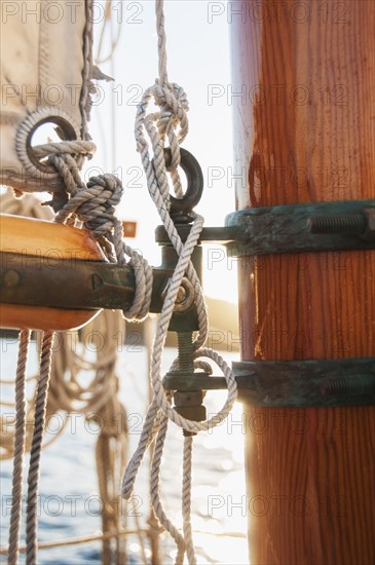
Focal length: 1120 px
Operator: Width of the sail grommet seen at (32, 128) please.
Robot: about 5.3 cm
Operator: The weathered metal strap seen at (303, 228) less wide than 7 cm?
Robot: yep
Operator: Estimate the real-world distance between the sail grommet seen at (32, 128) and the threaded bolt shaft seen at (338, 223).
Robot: about 24.0 cm
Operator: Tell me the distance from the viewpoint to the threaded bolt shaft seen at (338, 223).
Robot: about 84.6 cm
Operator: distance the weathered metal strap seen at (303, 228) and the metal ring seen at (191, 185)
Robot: about 9.6 cm
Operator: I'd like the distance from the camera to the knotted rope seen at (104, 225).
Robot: about 85.2 cm
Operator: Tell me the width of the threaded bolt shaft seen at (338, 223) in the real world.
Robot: about 1.4 cm
